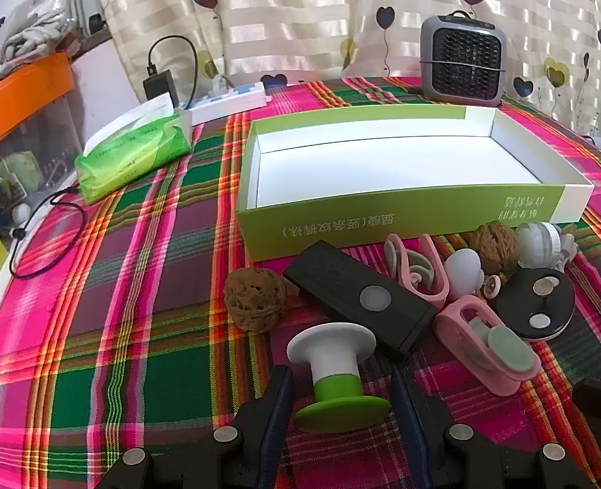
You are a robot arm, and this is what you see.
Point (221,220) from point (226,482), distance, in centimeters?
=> Going straight from point (221,220) to point (226,482) covers 17.9 cm.
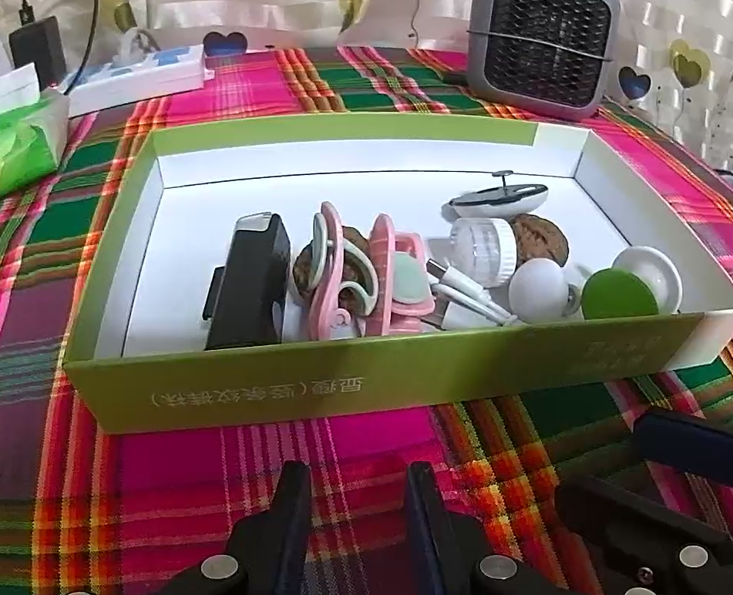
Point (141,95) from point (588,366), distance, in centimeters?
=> Going straight from point (141,95) to point (588,366) covers 38.4 cm.
